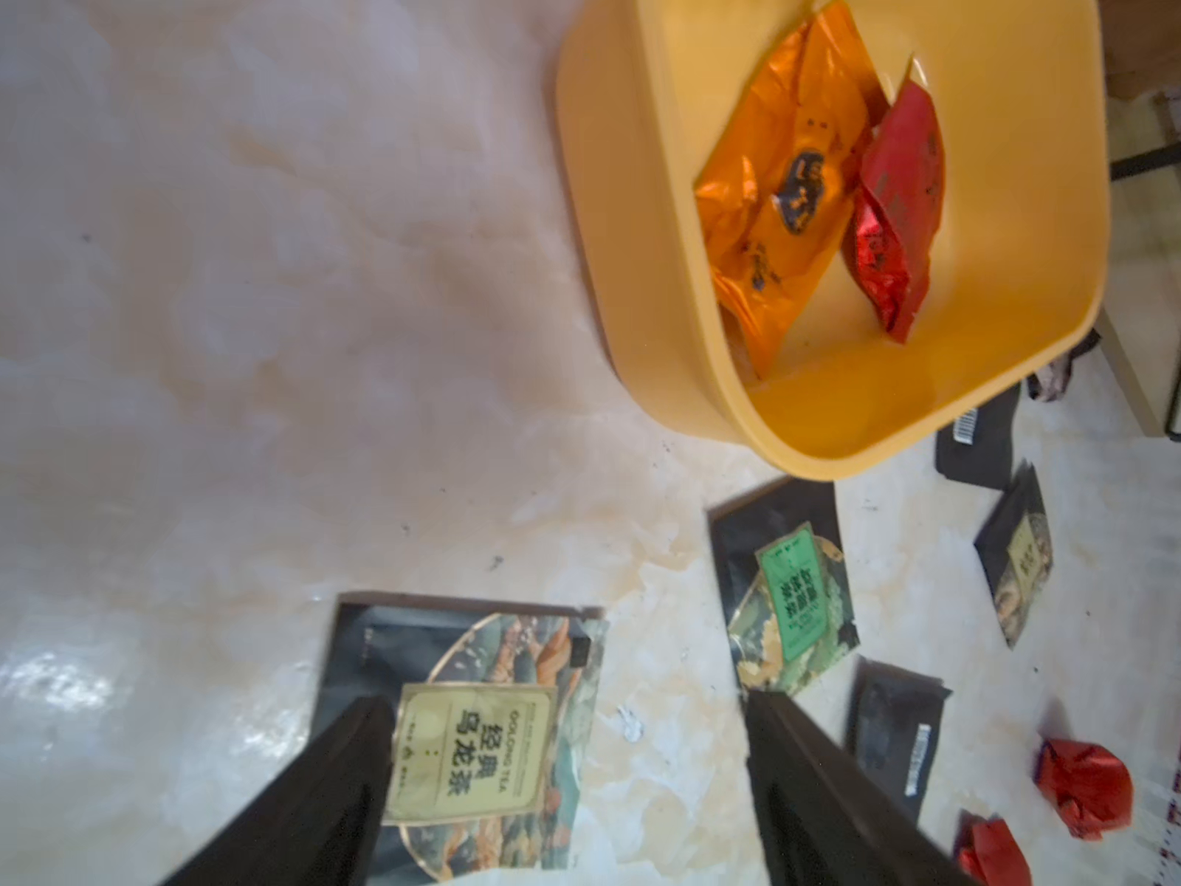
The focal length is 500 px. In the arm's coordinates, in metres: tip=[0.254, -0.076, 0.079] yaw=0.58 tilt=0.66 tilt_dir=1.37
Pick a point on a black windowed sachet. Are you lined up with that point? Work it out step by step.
Black windowed sachet: pixel (479, 735)
Spot straight below the gripper: (458, 605)
Error right in the picture ≈ 0.006 m
Error up in the picture ≈ -0.041 m
Picture right, in the arm's axes = (cos(yaw), sin(yaw)) = (cos(0.58), sin(0.58)) = (0.836, 0.548)
Picture up, in the arm's axes = (-sin(yaw), cos(yaw)) = (-0.548, 0.836)
Move = error right × picture right + error up × picture up = 0.006 × (0.836, 0.548) + (-0.041) × (-0.548, 0.836) = (0.027, -0.031) m
Target = tip + move = (0.254, -0.076) + (0.027, -0.031) = (0.281, -0.107) m
Distance to move = √(0.027² + (-0.031)²) = 0.041 m
Lined up (within 0.02 m)? 0.041 ≥ 0.02, so no
